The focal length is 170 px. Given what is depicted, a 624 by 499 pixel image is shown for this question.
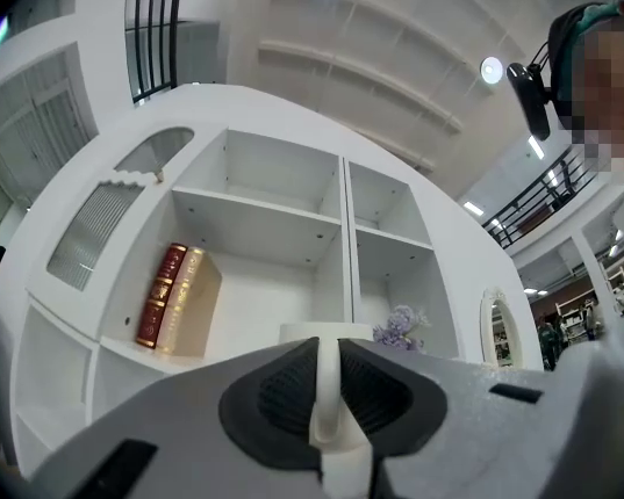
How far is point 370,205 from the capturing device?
0.708m

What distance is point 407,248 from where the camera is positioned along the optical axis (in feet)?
1.440

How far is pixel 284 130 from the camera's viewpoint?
109.7 centimetres

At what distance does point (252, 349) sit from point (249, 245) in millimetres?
282

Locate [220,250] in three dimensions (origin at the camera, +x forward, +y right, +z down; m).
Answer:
(0.510, -0.282, 0.000)

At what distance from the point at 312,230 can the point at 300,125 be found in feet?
4.001

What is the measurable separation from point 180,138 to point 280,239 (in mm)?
479

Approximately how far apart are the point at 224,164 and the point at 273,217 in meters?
0.379

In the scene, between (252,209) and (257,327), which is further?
(257,327)

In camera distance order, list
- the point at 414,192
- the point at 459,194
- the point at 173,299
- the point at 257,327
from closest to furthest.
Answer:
the point at 173,299, the point at 257,327, the point at 414,192, the point at 459,194

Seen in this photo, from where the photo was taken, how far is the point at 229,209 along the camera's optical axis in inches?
14.48

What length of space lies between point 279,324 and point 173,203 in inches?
15.86

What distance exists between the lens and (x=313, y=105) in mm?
3406

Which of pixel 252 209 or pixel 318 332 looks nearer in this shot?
pixel 318 332

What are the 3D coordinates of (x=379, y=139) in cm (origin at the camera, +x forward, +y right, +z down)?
(413.7, 178.3, -300.5)

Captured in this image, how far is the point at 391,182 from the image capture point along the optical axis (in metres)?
0.601

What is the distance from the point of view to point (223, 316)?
17.14 inches

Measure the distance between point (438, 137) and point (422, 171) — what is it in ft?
3.588

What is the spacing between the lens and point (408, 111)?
3.408m

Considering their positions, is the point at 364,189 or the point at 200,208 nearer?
the point at 200,208

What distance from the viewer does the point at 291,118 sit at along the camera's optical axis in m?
1.256

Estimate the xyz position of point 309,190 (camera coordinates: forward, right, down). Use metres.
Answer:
(0.689, -0.011, -0.237)

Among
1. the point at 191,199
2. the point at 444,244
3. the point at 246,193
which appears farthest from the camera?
the point at 444,244
